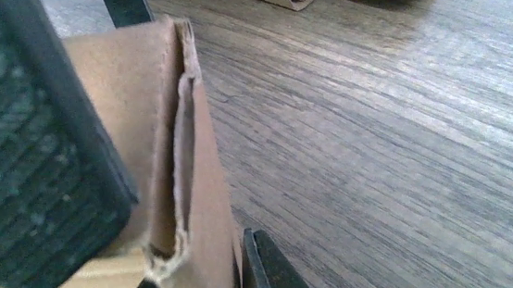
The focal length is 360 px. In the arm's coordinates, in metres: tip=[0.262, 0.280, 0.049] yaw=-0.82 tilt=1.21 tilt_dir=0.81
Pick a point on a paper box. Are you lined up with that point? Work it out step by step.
Paper box: at (139, 70)
Where the gripper would land if lowered straight down: (220, 251)
Error right in the image ≈ -0.006 m
Error up in the image ≈ 0.010 m
Image right, in the arm's axes = (cos(yaw), sin(yaw)) = (cos(-0.82), sin(-0.82)) = (0.682, -0.731)
Image up, in the arm's axes = (-sin(yaw), cos(yaw)) = (0.731, 0.682)
Move = error right * image right + error up * image up = -0.006 * (0.682, -0.731) + 0.010 * (0.731, 0.682) = (0.003, 0.011) m
Goal = tip + move = (0.262, 0.280) + (0.003, 0.011) = (0.265, 0.291) m
Length of the move = sqrt(0.003^2 + 0.011^2) = 0.011 m
Lined up (within 0.02 m)? 0.011 < 0.02, so yes
